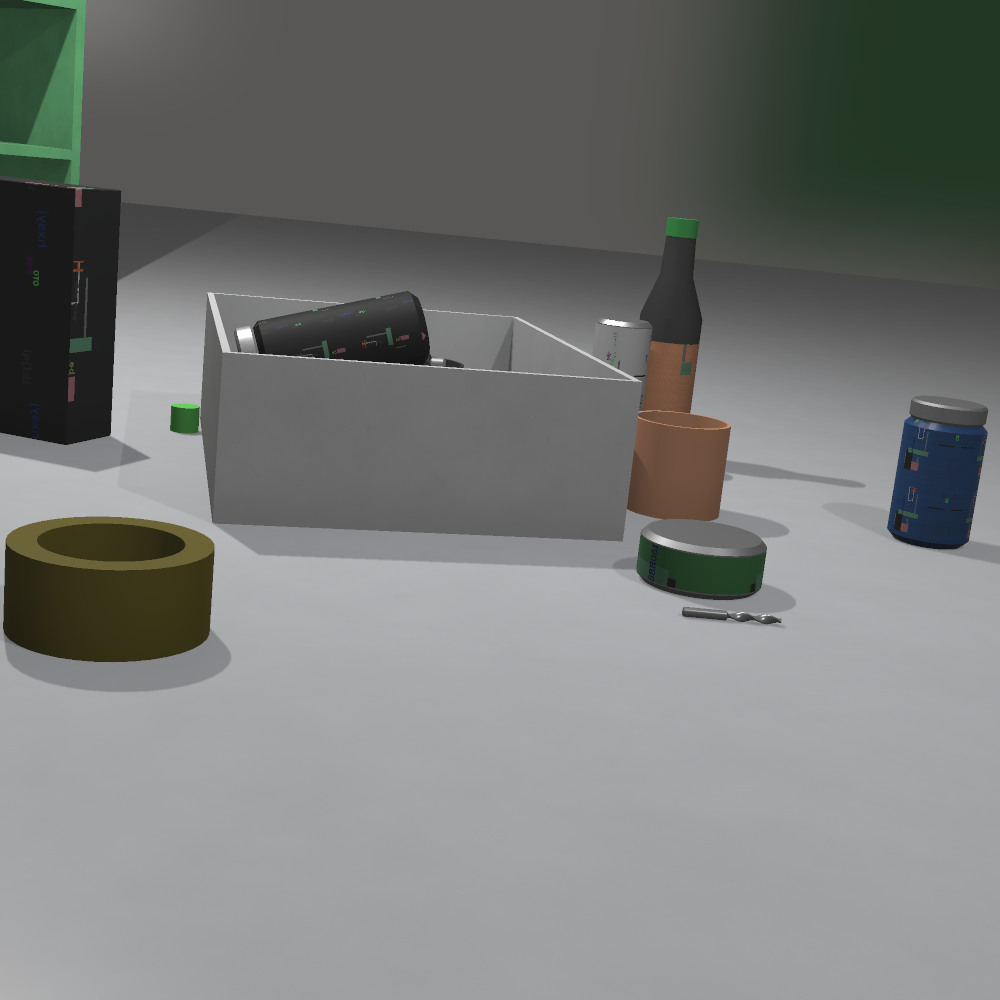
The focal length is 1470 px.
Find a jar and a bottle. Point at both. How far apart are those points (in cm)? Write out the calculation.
Jar: pixel (938, 472), depth ≈ 115.7 cm
Bottle: pixel (673, 323), depth ≈ 139.4 cm
Offset across the image ≈ 23.2 cm
Depth offset = 139.4 - 115.7 = 23.7 cm
Straight-line distance = √(offset across the image² + depth offset²) = √(23.2² + 23.7²) = 33.2 cm
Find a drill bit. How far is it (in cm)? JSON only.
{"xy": [726, 615], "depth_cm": 91.7}
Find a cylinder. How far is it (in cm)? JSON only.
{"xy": [184, 418], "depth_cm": 132.3}
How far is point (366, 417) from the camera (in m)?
1.031
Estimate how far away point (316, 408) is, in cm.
102.2
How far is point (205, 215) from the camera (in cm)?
510.3
